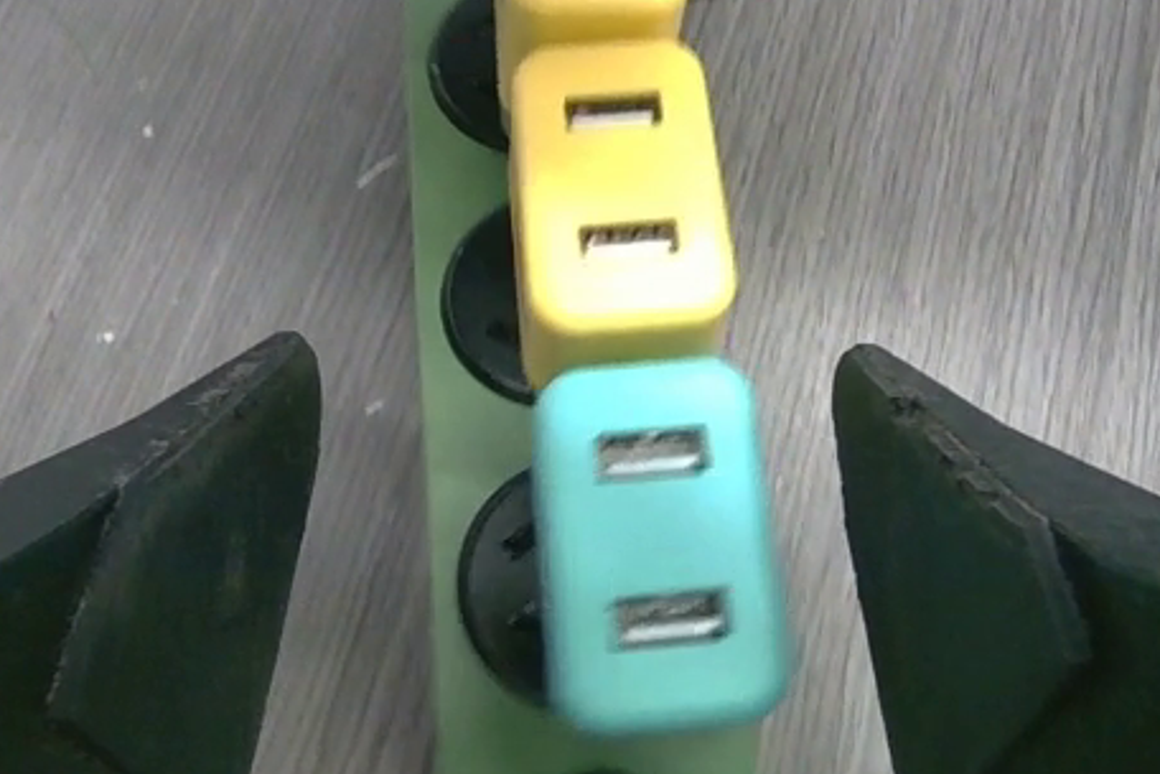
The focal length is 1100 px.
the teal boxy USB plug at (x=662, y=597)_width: 1.0 inches
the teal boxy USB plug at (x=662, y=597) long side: 1.5 inches
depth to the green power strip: 5.9 inches
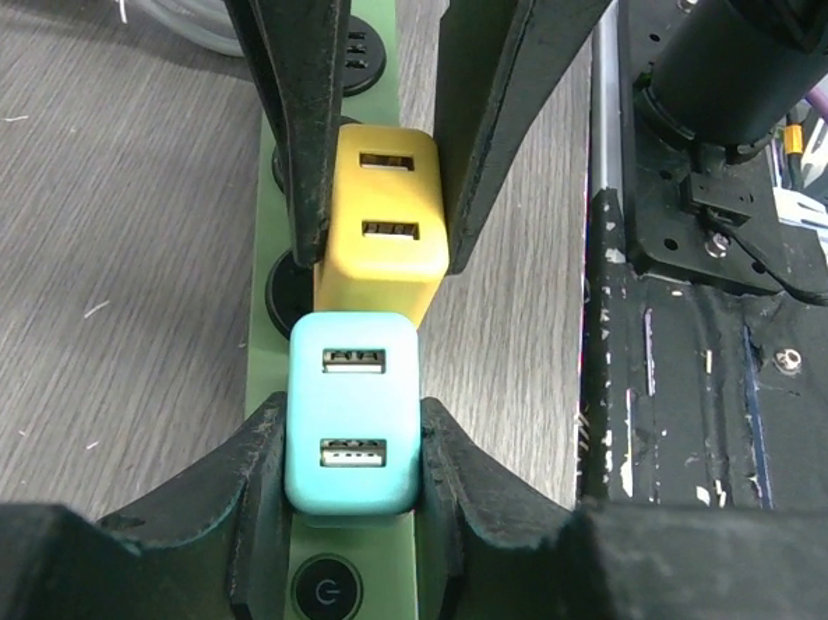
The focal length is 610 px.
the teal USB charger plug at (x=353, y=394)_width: 1.0 inches
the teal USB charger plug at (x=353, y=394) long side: 1.6 inches
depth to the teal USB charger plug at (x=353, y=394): 4.6 inches
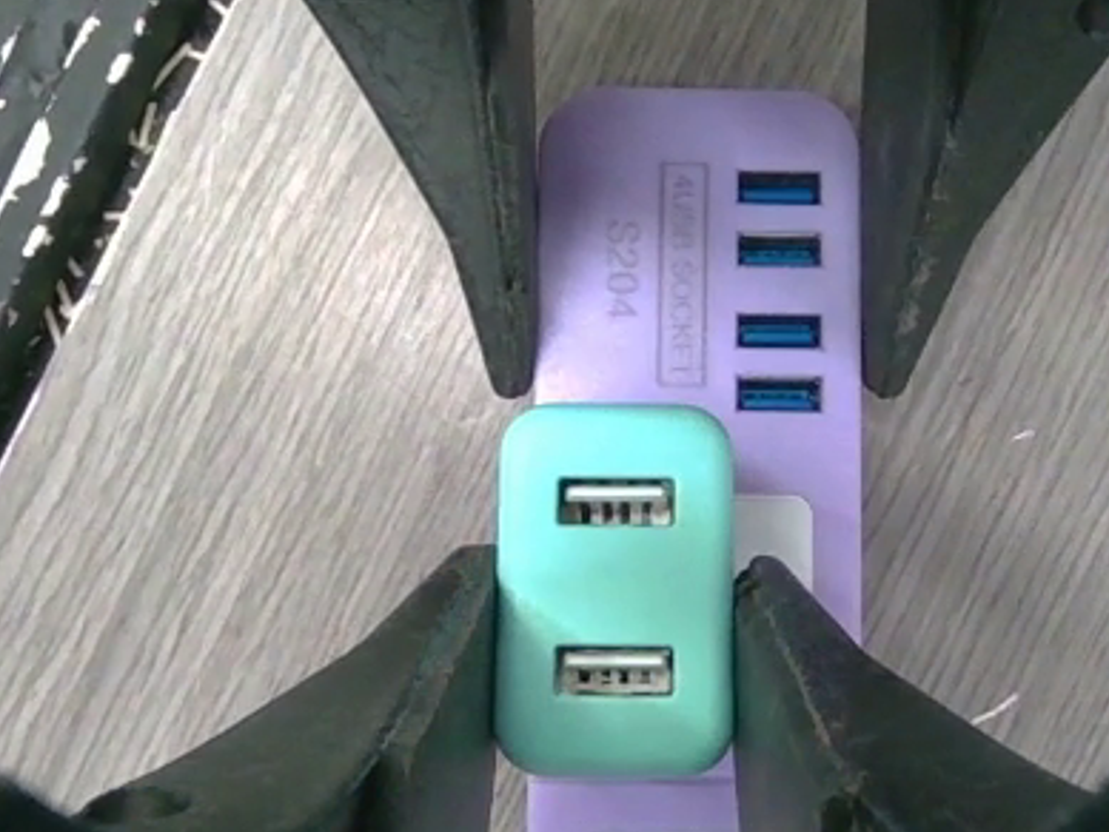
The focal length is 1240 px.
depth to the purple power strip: 7.2 inches
